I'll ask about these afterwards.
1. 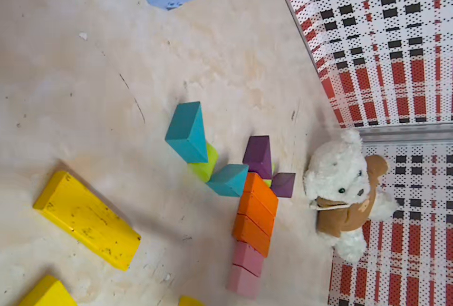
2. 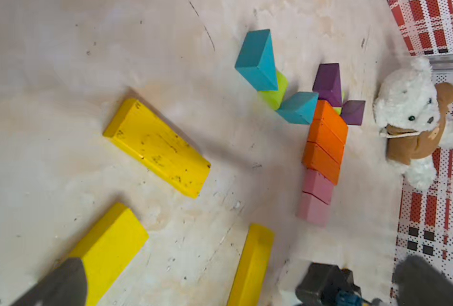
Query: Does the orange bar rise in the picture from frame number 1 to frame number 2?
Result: yes
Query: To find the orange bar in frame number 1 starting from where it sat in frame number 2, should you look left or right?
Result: left
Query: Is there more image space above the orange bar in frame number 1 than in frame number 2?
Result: yes
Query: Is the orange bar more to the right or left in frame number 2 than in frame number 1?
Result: right
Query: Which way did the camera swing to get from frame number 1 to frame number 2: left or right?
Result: left
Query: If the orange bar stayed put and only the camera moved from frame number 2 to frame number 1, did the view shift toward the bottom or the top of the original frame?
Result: the top
